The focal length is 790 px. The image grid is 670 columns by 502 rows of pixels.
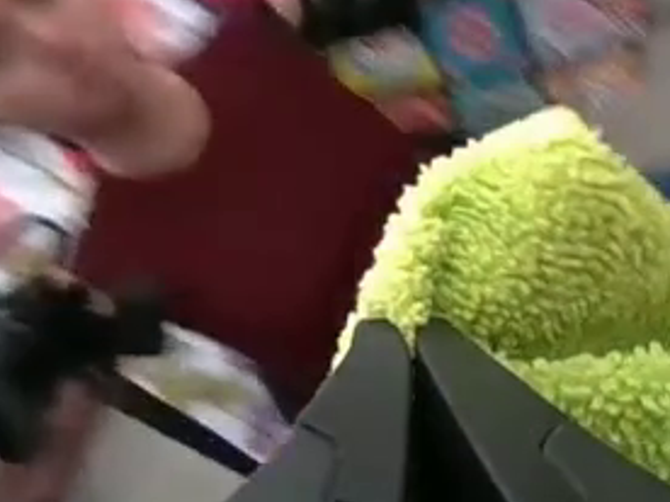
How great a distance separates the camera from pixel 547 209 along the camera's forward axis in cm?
11.3

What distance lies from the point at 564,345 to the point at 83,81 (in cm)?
58.9

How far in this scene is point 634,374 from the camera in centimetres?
10.4

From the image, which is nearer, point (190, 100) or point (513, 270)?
point (513, 270)

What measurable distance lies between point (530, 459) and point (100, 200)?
0.660 metres

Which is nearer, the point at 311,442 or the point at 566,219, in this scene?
the point at 311,442

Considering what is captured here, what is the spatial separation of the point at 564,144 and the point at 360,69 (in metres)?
2.031

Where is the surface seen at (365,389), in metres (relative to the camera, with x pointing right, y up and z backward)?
(0.003, -0.014, -0.078)

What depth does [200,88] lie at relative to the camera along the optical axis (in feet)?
2.265

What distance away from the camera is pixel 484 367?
0.083 m

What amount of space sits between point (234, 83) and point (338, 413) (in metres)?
0.653

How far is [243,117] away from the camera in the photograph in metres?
0.693

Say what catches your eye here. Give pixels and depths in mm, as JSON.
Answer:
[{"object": "pale green towel", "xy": [462, 282], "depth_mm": 111}, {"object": "person", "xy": [166, 100], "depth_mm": 664}]

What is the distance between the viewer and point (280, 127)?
0.699 meters

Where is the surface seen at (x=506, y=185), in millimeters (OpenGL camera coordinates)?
(25, 10, -114)

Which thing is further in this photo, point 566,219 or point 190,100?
point 190,100

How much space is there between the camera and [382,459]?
0.212ft

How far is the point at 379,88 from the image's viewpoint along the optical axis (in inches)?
82.75
